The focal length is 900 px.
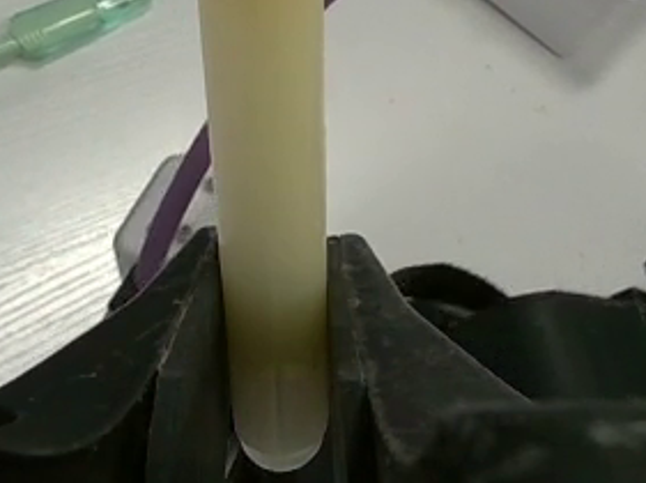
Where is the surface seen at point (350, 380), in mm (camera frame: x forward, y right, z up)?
(88, 3, -13)

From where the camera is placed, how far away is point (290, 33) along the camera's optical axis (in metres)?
0.097

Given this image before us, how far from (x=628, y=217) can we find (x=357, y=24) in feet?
0.671

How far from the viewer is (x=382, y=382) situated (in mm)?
86

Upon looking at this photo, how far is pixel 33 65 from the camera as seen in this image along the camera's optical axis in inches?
17.63

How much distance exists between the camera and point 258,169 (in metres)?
0.105

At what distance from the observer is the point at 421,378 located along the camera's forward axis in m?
0.087

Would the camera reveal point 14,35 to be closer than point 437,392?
No

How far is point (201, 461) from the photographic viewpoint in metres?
0.074

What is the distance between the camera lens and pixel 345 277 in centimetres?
11.9

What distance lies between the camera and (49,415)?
0.251ft

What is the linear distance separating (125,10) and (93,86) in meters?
0.052

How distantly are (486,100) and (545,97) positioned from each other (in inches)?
1.85

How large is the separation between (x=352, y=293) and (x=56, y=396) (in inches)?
1.65

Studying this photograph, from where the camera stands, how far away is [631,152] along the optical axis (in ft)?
1.904

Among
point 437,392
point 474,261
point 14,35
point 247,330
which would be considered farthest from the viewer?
point 474,261

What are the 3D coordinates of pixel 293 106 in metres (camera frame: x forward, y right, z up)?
(0.101, -0.003, 0.015)

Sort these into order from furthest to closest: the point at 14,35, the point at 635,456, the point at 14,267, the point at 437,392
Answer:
1. the point at 14,35
2. the point at 14,267
3. the point at 437,392
4. the point at 635,456

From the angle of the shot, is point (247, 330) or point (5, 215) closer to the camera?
point (247, 330)

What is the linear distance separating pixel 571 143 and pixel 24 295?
0.342m

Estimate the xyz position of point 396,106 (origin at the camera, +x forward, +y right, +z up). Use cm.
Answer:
(52.4, 4.3, 7.9)

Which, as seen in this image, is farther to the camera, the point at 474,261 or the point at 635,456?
the point at 474,261
